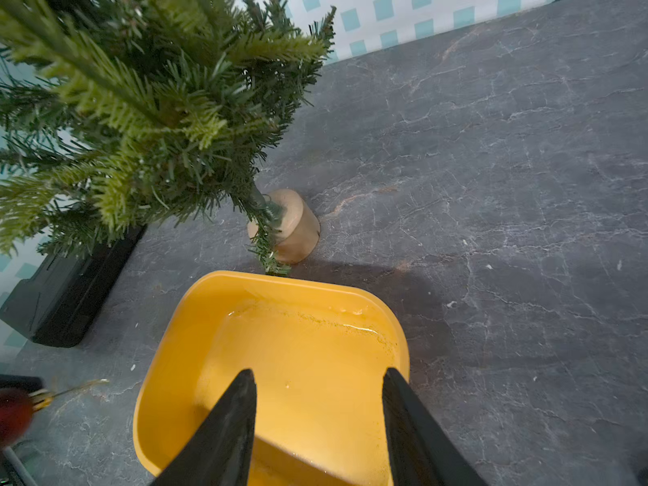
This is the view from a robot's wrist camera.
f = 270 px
(1) Checking: how far is the spot at (188, 367) from my camera right now?
Solution: 295 millimeters
(2) If I drew a straight line from the spot at (333, 114) to the spot at (25, 212), how long would it be?
Solution: 396 millimeters
(3) What distance is the spot at (333, 114) from the camera at?
Solution: 446 millimeters
(4) What's the distance to the spot at (85, 305) from the camera position?
Solution: 454 millimeters
(5) In three-dimensional space, how far apart are the spot at (384, 422) and the spot at (148, 22)?
Solution: 170 millimeters
(6) Which is at less depth: the spot at (148, 22) or the spot at (223, 453)?
Solution: the spot at (223, 453)
(7) How far does the spot at (25, 212) lie from the point of view of this shot?
Solution: 141 millimeters
